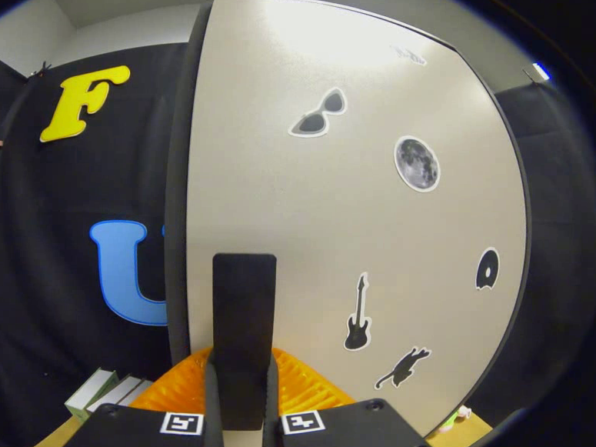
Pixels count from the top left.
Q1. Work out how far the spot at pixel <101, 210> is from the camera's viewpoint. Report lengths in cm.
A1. 46.6

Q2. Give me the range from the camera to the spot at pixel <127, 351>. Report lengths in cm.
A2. 46.4

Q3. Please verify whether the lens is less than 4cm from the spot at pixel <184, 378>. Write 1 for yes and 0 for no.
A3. 0

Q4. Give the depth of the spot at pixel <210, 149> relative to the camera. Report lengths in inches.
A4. 5.7

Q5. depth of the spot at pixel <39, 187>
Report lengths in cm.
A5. 40.6

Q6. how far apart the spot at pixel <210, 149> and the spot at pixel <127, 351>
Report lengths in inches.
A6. 26.1

